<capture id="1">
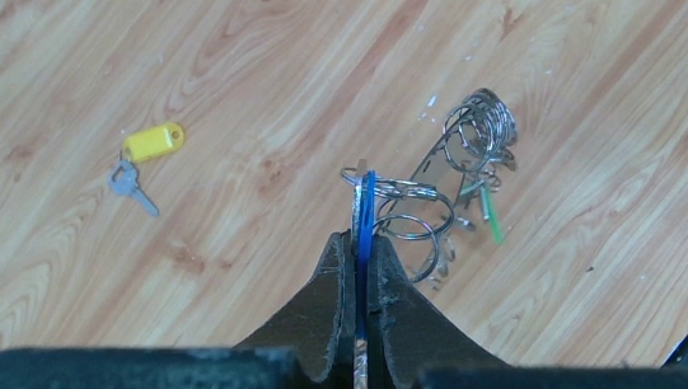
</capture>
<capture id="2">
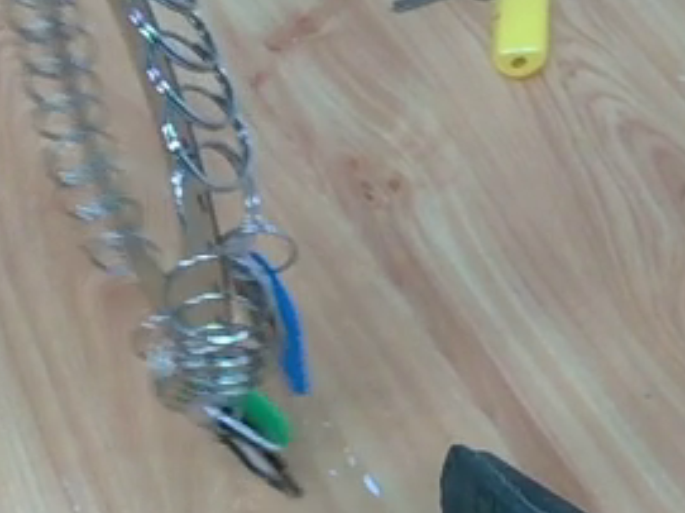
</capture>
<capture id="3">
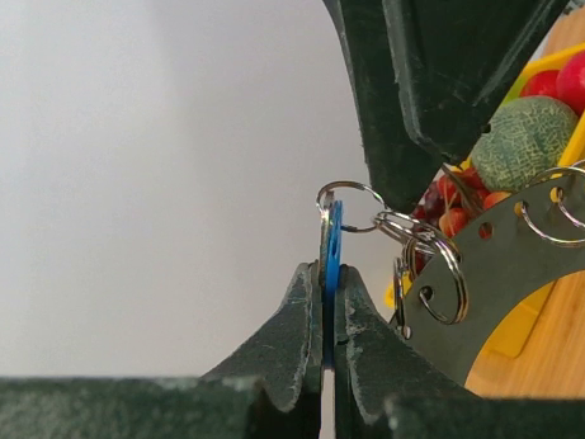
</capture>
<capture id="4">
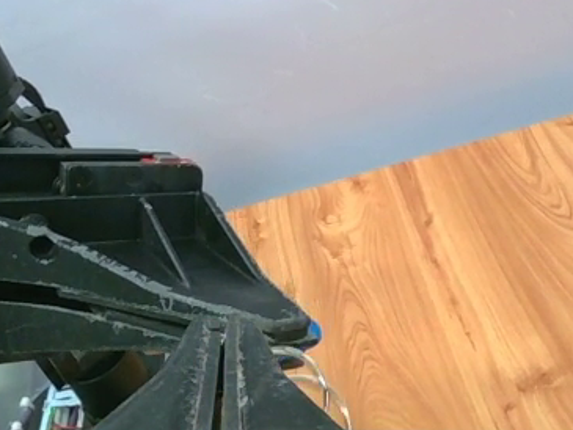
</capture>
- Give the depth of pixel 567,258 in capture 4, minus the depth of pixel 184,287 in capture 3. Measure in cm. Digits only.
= -11.1
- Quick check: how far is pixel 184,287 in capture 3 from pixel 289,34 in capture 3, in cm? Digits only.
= 36.9
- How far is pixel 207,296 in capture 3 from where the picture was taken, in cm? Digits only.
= 70.8
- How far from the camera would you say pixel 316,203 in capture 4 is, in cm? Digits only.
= 75.0
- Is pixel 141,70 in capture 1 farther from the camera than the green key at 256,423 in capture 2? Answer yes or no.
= Yes
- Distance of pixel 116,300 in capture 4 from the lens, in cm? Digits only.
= 19.5
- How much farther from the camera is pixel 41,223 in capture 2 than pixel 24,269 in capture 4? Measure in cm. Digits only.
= 22.6
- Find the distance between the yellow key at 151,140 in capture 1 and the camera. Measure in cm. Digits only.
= 42.1
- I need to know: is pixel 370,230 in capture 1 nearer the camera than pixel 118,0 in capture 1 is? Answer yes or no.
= Yes
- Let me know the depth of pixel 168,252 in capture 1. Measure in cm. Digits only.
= 41.4
